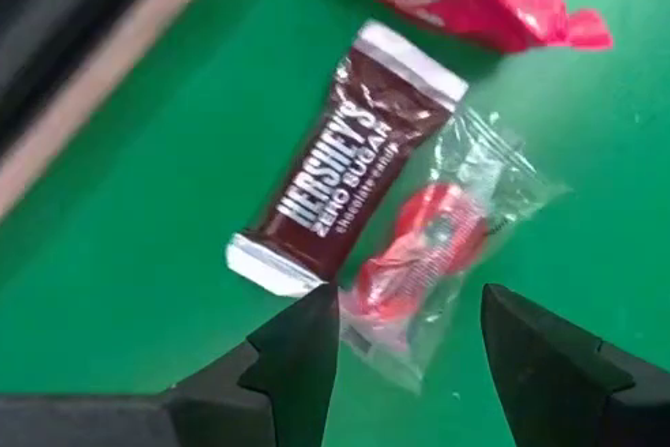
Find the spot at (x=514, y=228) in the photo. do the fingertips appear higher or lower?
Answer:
lower
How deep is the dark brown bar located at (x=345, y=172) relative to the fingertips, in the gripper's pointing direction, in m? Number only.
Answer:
0.016
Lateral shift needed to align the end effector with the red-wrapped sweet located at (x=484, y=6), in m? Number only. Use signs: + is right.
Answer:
+0.015
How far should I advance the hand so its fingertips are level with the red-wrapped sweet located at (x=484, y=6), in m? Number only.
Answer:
0.019
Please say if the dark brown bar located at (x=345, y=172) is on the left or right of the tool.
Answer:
left
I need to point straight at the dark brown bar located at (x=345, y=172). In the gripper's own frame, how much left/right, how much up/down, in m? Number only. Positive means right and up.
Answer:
[-0.018, +0.030]
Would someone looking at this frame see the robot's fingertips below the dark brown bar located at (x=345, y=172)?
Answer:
yes
